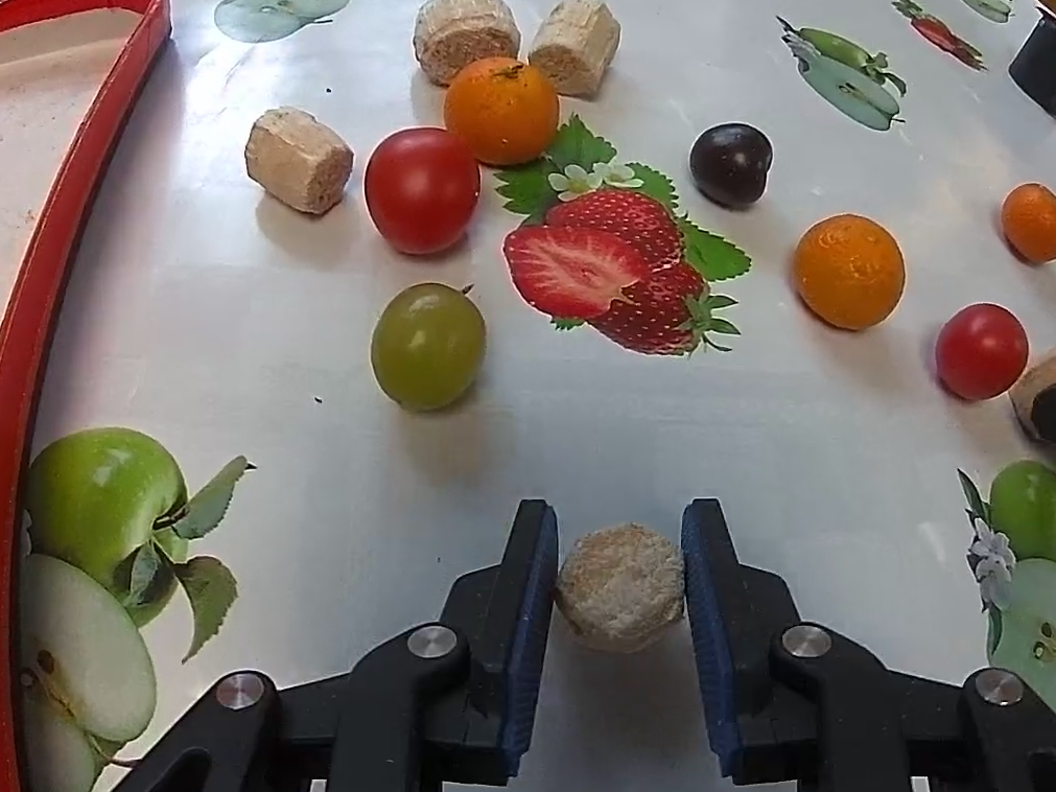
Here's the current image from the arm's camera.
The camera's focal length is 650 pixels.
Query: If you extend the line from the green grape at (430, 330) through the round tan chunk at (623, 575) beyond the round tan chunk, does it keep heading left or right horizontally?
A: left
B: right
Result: B
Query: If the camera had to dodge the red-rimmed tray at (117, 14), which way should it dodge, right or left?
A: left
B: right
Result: B
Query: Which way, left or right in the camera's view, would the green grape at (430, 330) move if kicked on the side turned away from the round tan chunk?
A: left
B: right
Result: B
